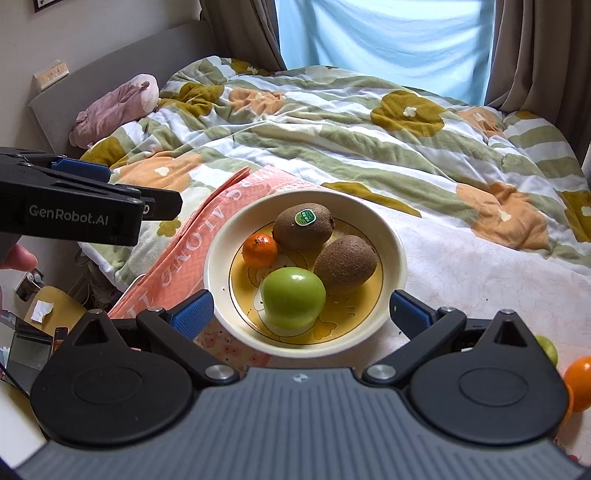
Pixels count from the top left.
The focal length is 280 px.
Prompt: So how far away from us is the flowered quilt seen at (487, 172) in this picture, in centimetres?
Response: around 61.8 centimetres

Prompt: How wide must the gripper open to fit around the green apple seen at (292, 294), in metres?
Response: around 0.052 metres

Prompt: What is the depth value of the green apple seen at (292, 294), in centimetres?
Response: around 21.8 centimetres

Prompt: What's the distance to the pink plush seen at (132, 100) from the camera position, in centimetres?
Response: around 80.6 centimetres

